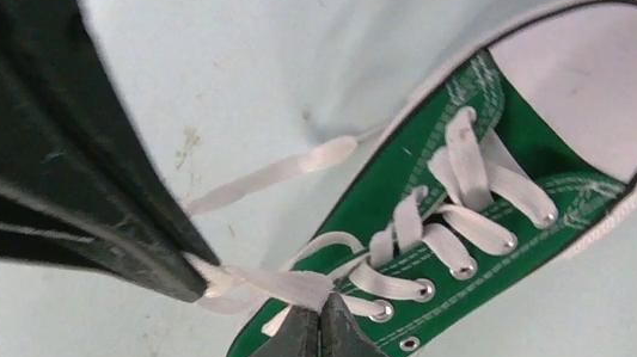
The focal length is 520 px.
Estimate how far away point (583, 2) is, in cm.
18.3
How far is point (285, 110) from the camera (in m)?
0.265
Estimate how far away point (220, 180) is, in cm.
28.6
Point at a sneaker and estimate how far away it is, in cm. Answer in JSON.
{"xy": [533, 141], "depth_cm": 18.5}
